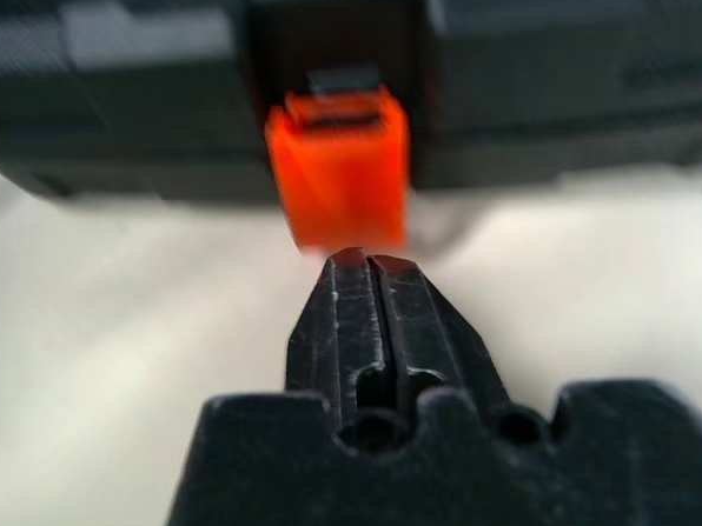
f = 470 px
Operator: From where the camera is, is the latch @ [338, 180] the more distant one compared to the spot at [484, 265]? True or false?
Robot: false
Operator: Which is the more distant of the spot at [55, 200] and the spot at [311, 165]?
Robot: the spot at [55, 200]
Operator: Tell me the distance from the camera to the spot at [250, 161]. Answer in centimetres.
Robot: 11.1 cm
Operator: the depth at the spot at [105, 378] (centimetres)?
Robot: 11.4 cm
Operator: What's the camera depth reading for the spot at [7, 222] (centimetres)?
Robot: 14.1 cm
